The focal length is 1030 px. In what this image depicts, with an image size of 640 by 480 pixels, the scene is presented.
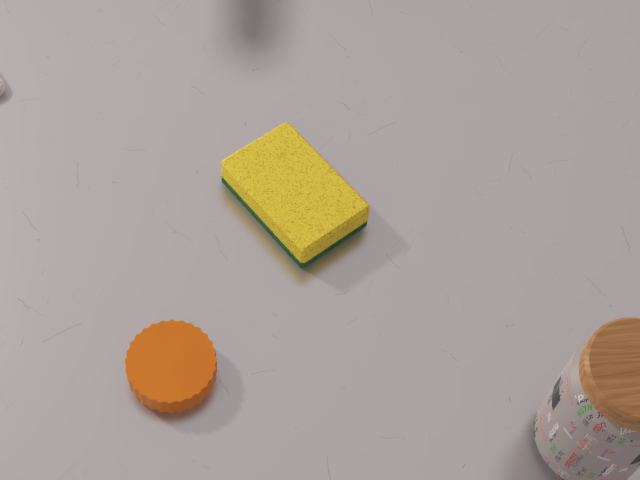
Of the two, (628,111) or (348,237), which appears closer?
(348,237)

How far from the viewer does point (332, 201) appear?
0.706 m

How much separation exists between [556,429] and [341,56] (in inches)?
13.66

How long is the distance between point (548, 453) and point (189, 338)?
0.767ft

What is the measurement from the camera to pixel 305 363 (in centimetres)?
66.8

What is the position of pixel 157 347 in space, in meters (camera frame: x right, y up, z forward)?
(-0.102, -0.068, 0.649)

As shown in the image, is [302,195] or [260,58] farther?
[260,58]

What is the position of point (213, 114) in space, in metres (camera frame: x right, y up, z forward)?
(-0.079, 0.094, 0.769)

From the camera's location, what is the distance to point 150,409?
0.644m

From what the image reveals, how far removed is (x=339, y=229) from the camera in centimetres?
69.7

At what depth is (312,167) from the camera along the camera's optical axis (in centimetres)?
72.0

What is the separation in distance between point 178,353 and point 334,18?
32.4 centimetres

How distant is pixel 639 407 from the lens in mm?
551

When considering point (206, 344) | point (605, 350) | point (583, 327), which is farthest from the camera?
point (583, 327)

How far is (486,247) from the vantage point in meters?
0.725

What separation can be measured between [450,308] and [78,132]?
297 millimetres

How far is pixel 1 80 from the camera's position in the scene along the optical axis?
76.2 cm
